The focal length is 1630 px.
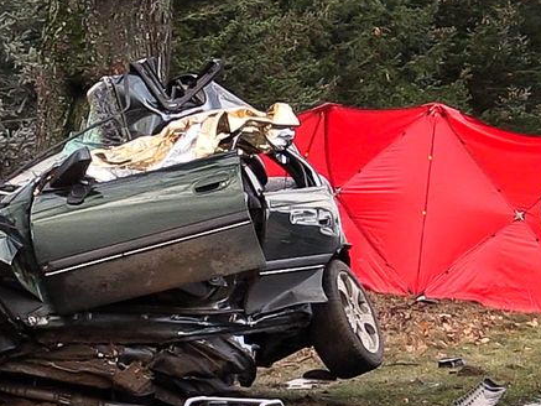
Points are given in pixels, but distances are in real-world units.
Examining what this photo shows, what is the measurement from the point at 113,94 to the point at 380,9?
20771mm

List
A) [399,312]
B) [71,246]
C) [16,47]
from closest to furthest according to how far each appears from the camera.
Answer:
[71,246], [399,312], [16,47]

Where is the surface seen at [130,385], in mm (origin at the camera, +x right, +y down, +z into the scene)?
(-803, 1048, 9284)

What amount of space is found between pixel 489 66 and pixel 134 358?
2601 centimetres

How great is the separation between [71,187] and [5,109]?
16385mm

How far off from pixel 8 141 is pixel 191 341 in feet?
52.0

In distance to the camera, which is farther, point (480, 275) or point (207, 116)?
point (480, 275)

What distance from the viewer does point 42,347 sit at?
934cm

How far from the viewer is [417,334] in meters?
14.5

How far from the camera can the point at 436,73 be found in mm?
32756

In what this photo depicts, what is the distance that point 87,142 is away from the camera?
1024 cm

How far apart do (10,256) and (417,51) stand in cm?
2483

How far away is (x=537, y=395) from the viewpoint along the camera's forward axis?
1103 cm

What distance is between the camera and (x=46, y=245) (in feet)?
29.7

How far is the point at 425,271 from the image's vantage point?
16.6m

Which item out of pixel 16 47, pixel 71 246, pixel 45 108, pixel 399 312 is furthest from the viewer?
pixel 16 47

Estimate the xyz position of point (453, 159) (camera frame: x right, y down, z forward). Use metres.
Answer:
(1.84, -0.44, 16.46)

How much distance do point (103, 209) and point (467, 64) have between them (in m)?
25.8

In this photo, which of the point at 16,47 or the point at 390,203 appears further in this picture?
the point at 16,47

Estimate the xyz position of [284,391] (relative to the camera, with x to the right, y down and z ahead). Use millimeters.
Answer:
(91, 1266, 10873)

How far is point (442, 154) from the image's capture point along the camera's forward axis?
16519 millimetres

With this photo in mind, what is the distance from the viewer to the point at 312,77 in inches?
1144

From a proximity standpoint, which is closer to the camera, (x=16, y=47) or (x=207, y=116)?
(x=207, y=116)
